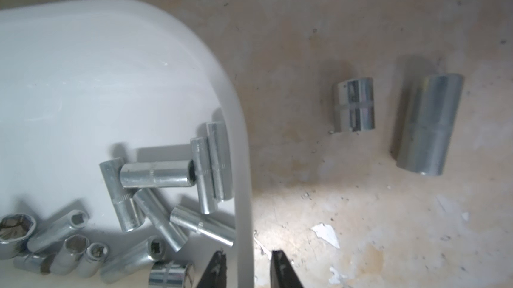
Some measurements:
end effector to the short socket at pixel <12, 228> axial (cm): 5
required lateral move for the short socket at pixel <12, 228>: left
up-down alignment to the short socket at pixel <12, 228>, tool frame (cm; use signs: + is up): -3
